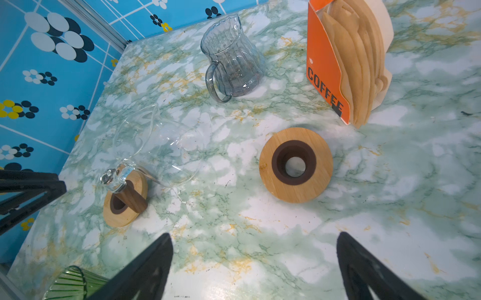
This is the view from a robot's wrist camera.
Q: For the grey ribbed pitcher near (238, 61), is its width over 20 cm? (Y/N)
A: N.
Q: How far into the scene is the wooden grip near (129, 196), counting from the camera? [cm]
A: 25.6 cm.
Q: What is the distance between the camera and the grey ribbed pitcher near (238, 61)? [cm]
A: 28.3 cm.
